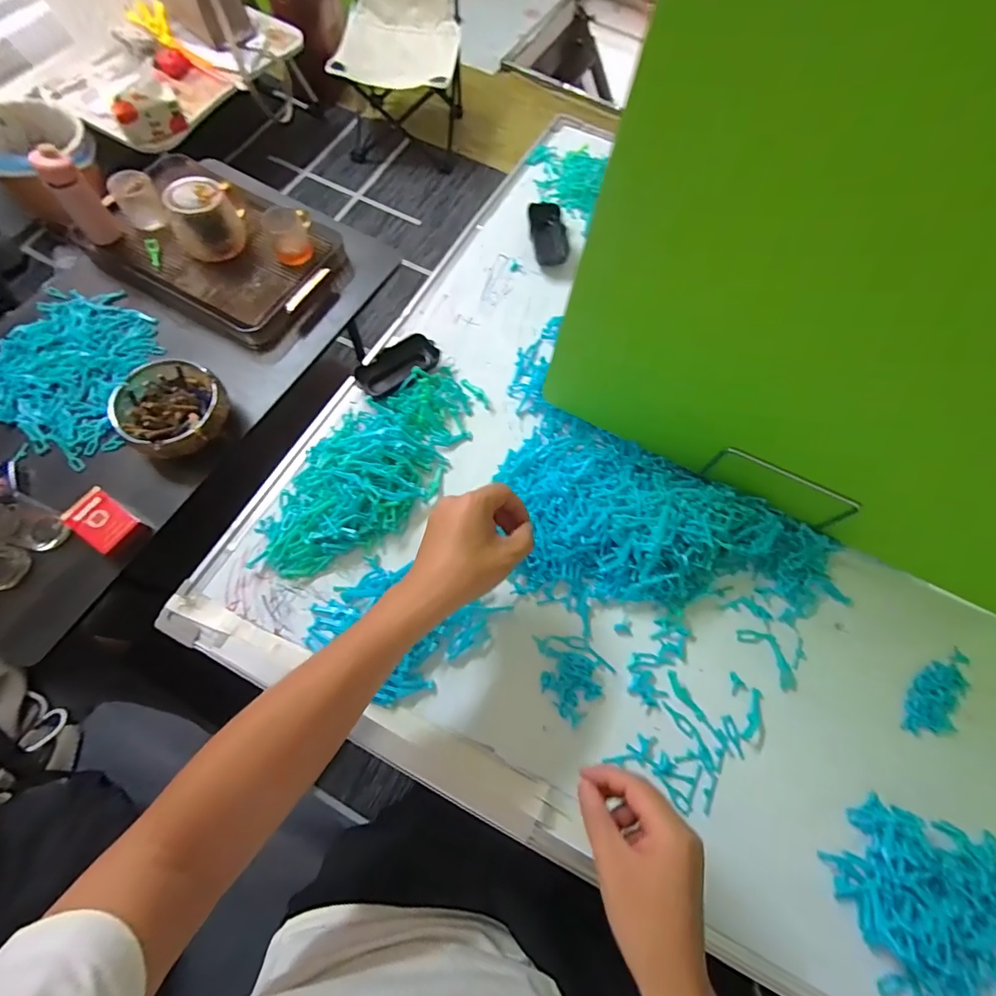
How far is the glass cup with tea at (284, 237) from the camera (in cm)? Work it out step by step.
Edges: (287, 207), (287, 267)
Real size ≈ 9.5 cm
Apparent size = 267 - 207 = 60 px
Focal length ≈ 480 px
Distance from the camera = focal length · real size / apparent size = 480 · 9.5 / 60 = 76.0 cm
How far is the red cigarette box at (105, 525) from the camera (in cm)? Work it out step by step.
Edges: (76, 502), (130, 546)
Real size ≈ 9.2 cm
Apparent size = √((130 - 76)² + (546 - 502)²) = 70 px
Distance from the camera = focal length · real size / apparent size = 480 · 9.2 / 70 = 63.1 cm
